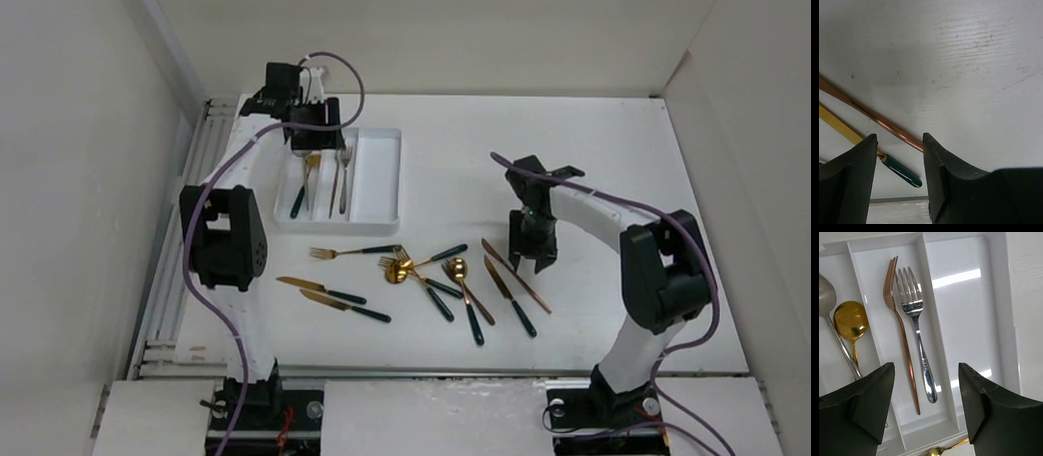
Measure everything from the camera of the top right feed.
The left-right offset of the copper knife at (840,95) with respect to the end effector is forty-seven millimetres to the left.
